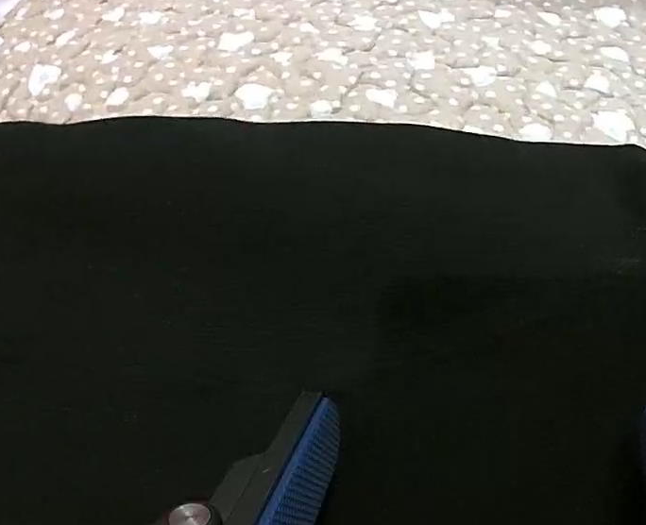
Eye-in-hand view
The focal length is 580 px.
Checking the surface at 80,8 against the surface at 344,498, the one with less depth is the surface at 344,498.
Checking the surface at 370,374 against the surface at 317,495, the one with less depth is the surface at 317,495.
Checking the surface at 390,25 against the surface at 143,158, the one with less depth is the surface at 143,158.
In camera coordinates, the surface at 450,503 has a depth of 0.12 m.
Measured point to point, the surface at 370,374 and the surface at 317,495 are 0.04 m apart.
